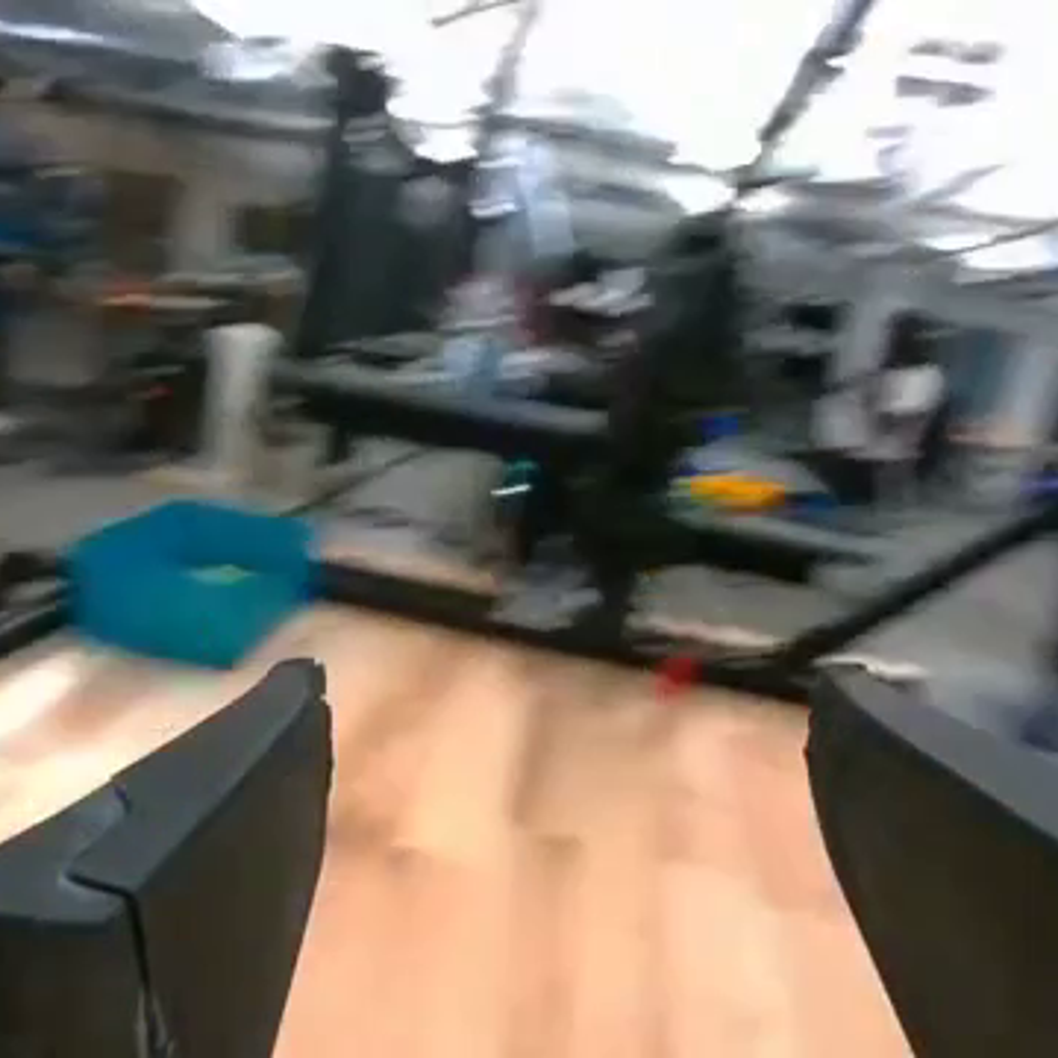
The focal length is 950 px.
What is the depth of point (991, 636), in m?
0.798
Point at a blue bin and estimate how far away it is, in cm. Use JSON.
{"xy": [207, 601], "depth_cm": 60.6}
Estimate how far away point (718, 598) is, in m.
0.883
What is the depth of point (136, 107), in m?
4.288
